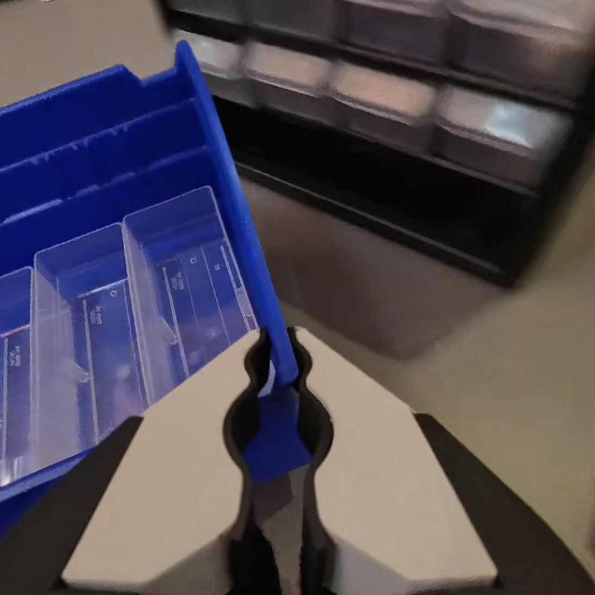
Please compare the cabinet at (411, 51) and the surface at (170, 594) and say which is nearer to the camera. The surface at (170, 594).
Estimate how far from the lens the surface at (42, 179) is. In centimetres, please. Don't use digits. Twenty-six centimetres.
Estimate the camera's range to the surface at (218, 259). In centimetres, please. Don't use digits. Twenty-seven centimetres.
Please give distance of the cabinet at (411, 51) from the surface at (393, 438). In centimetres, please. Don't use digits. Twenty-one centimetres.
